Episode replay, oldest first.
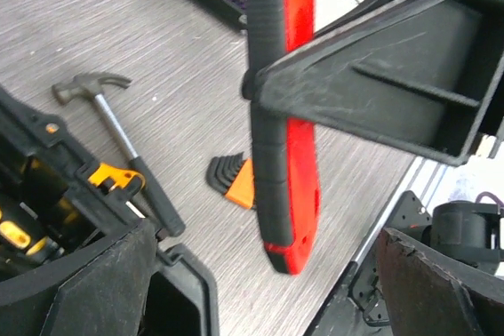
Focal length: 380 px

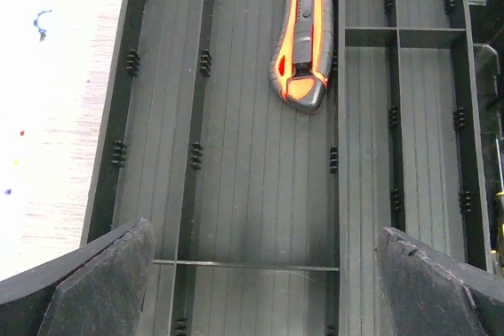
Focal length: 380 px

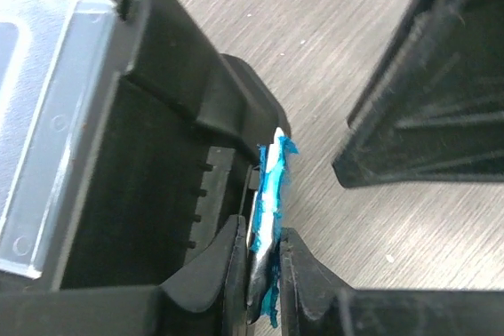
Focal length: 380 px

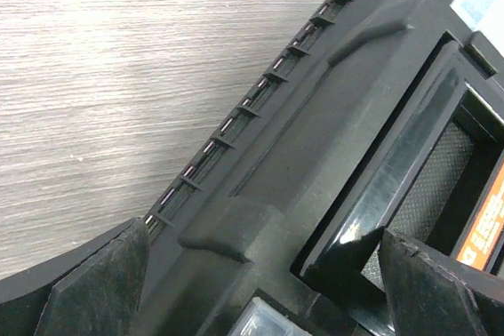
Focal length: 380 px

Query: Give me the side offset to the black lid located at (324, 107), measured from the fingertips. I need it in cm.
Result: 2.5 cm to the right
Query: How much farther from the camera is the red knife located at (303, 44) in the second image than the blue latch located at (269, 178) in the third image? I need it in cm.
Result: 11.6 cm
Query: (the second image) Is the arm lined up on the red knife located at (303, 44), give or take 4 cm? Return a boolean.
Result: true
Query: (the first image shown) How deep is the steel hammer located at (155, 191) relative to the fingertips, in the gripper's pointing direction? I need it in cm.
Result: approx. 14.3 cm
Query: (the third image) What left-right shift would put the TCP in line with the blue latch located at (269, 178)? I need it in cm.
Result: 0.2 cm to the right
